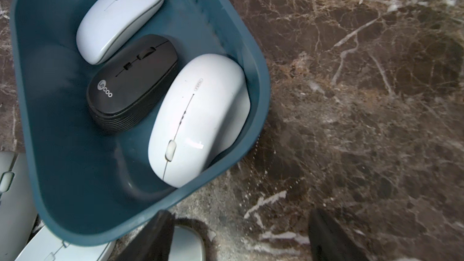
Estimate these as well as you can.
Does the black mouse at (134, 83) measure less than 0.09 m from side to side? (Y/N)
Y
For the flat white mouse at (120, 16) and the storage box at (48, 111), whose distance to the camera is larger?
the flat white mouse
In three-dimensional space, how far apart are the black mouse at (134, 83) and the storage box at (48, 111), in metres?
about 0.07 m
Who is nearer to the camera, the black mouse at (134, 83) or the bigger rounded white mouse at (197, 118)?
the bigger rounded white mouse
